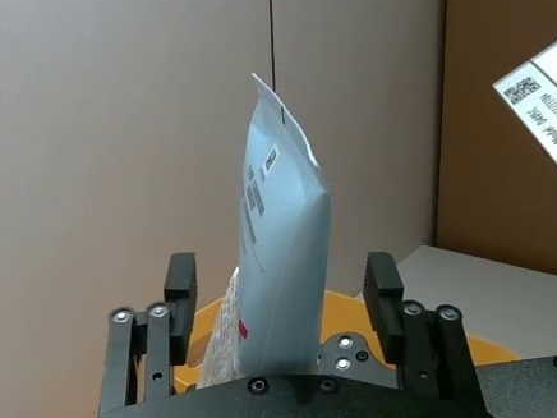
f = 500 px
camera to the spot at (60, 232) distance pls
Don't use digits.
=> Three hundred ninety-eight millimetres.
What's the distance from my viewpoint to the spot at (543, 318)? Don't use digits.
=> Seven hundred twenty-three millimetres.
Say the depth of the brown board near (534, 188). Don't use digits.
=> Eight hundred thirty-five millimetres.
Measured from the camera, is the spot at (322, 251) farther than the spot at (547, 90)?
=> Yes.
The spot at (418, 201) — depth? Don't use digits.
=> Nine hundred twenty-two millimetres.
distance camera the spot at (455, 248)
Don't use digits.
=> Nine hundred sixty millimetres.
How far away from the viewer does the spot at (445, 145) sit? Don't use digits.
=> Nine hundred fifteen millimetres.
